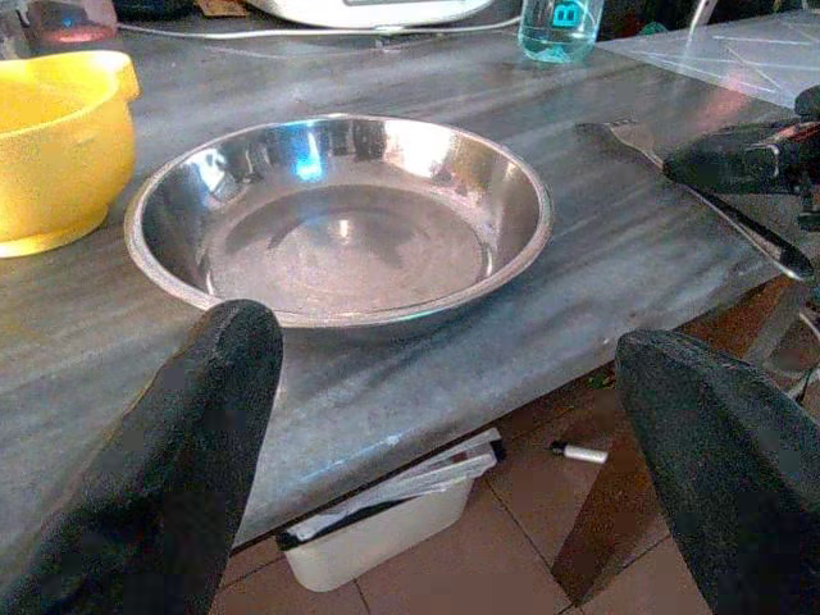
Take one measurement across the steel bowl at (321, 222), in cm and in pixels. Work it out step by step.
True span ≈ 15.2 cm
Edge pixels: (131, 205), (544, 242)
Apparent span = √((544 − 131)² + (242 − 205)²) = 415 px
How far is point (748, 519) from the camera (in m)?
0.065
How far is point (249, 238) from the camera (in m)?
0.226
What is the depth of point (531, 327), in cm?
19.4
